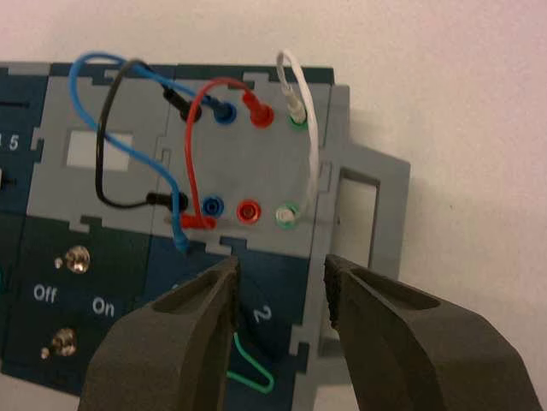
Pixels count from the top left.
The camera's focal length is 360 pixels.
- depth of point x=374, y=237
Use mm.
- 197 millimetres
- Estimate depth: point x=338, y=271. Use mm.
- 122 millimetres
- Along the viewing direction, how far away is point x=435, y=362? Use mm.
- 70 millimetres
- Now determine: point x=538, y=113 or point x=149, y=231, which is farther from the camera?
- Point x=538, y=113
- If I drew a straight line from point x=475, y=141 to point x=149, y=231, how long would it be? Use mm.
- 239 millimetres
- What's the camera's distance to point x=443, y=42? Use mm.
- 282 millimetres
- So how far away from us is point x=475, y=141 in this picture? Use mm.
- 271 millimetres
